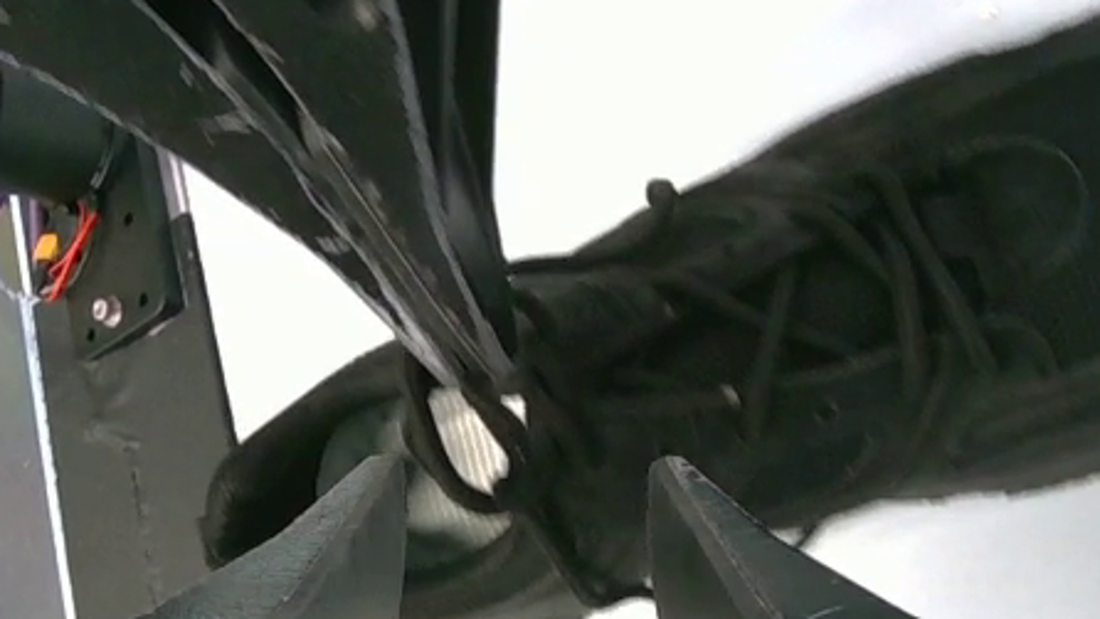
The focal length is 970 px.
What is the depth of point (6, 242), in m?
0.507
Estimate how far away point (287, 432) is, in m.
0.239
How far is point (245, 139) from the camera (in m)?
0.120
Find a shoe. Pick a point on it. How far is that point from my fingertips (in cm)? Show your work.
Where the fingertips would meet: pixel (523, 475), depth ≈ 14.9 cm
Shoe: pixel (1017, 272), depth ≈ 18.0 cm
Ahead = object depth - fingertip depth = 18.0 - 14.9 = 3.1 cm
Right of the fingertips ≈ 9.2 cm
Down from the fingertips ≈ -3.4 cm
Distance = sqrt(ahead^2 + right^2 + down^2) = sqrt(3.1^2 + 9.2^2 + (-3.4)^2) = 10.3 cm
